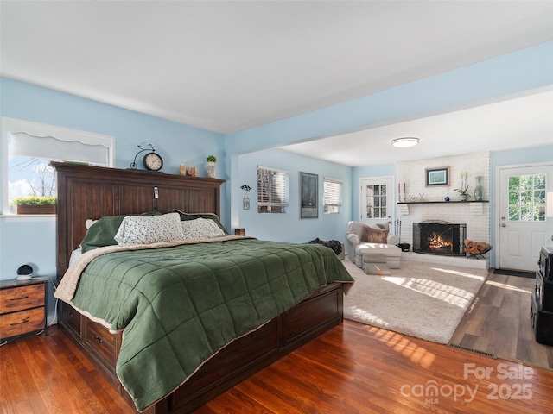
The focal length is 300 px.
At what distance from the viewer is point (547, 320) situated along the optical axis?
8.47 ft

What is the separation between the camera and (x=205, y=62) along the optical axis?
2.60 metres

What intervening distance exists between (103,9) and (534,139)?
21.0 feet

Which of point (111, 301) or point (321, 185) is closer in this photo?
point (111, 301)

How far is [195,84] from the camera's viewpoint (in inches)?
119

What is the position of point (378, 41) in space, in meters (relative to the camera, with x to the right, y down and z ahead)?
(0.79, -1.27, 2.28)

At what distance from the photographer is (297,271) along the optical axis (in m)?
2.56

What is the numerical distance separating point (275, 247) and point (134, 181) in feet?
6.69

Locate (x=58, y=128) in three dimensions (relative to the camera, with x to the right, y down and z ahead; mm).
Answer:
(-2348, -851, 3197)

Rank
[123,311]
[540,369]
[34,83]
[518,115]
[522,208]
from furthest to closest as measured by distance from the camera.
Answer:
[522,208] → [518,115] → [34,83] → [540,369] → [123,311]

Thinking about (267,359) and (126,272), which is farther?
(267,359)

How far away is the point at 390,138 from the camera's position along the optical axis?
5.06 meters

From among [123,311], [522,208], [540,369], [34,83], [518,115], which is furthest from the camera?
[522,208]

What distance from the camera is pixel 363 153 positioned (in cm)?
632

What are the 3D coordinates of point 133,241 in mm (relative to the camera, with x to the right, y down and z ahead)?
(-1433, 351, 2977)

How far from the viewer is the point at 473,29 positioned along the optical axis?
2133 millimetres

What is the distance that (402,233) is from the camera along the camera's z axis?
24.0ft

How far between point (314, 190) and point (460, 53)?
4.53 meters

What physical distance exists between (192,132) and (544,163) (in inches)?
252

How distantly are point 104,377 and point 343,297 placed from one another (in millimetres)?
2466

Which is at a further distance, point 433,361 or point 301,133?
point 301,133

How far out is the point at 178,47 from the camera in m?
2.36

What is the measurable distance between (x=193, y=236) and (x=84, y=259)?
1281mm
